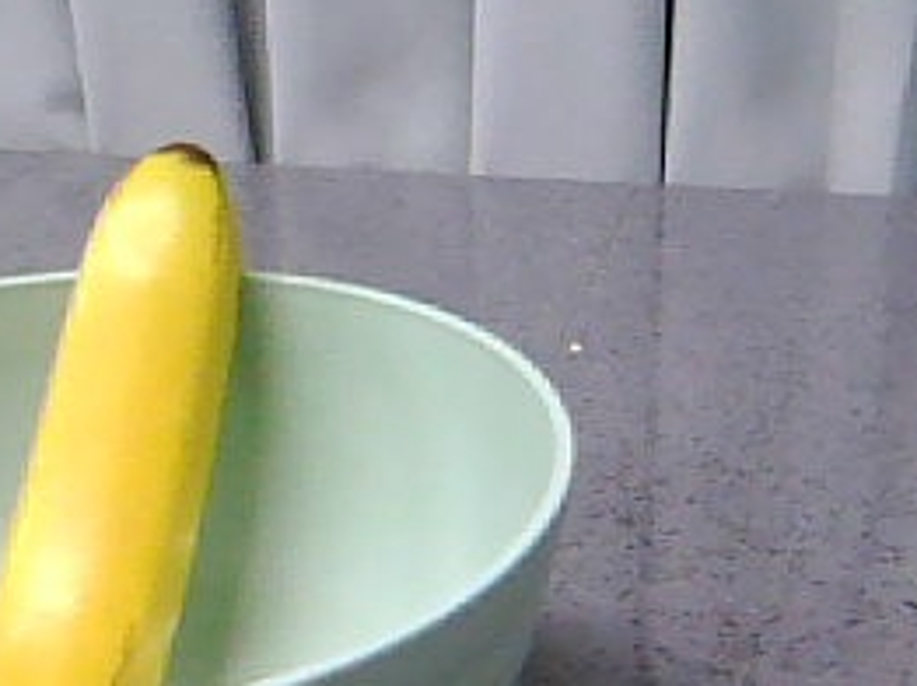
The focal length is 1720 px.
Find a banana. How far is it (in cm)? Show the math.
Pixel: (113, 505)
Endpoints: (41, 427), (216, 475)
Size in pixels = √((216 - 41)² + (475 - 427)²) = 181 px
Physical size ≈ 4.0 cm
Depth = focal length × physical size / size in pixels = 1720 × 4.0 / 181 = 38.0 cm
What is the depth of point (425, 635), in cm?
27.5
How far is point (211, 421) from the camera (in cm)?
39.1
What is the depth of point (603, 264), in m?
0.706
